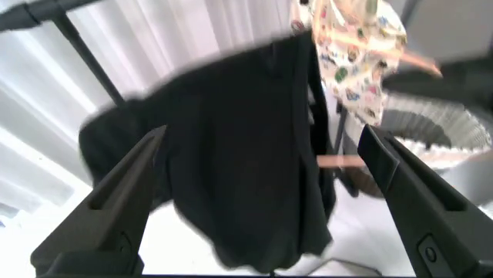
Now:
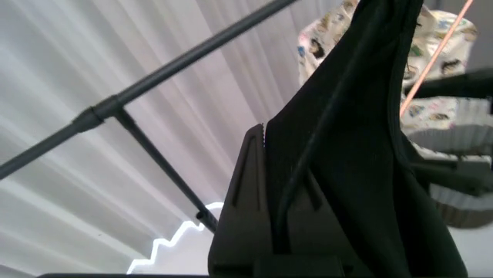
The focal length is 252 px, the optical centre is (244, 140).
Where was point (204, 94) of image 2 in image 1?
[169, 24]
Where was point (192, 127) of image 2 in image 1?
[152, 57]
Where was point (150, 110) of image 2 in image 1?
[107, 30]
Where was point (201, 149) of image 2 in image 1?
[159, 82]
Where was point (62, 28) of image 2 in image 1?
out of view
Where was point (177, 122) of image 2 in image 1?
[136, 48]
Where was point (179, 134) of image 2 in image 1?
[136, 61]
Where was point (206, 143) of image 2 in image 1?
[165, 77]
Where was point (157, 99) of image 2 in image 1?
[115, 16]
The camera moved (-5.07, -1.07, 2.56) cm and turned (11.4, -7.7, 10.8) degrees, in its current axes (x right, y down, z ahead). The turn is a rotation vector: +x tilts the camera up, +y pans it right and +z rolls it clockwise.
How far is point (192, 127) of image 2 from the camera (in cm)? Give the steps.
Same point in image 1: (152, 57)
Lens distortion: small
With the camera's turn undone = (152, 57) rotated by (-11.4, 7.7, -10.8) degrees = (183, 126)
Disparity in x = 183 - 192 = -9 px, too small to triangulate
Estimated depth ≈ 116.2 cm
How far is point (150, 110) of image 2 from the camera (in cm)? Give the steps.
Same point in image 1: (107, 30)
Lens distortion: small
With the camera's turn undone = (107, 30) rotated by (-11.4, 7.7, -10.8) degrees = (142, 111)
Disparity in x = 142 - 150 = -8 px, too small to triangulate
Estimated depth ≈ 101.6 cm
